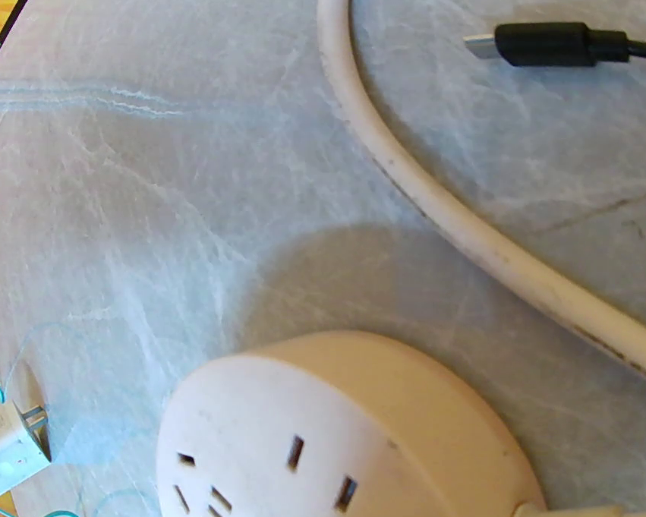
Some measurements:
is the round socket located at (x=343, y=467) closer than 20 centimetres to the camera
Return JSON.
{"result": true}

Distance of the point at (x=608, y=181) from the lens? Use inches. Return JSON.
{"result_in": 3.0}

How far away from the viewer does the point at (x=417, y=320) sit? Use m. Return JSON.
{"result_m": 0.103}

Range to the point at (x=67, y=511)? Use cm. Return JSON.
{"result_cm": 29.4}

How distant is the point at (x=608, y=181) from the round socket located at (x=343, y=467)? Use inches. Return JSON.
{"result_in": 2.6}

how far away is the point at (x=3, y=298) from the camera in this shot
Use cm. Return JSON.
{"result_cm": 35.2}

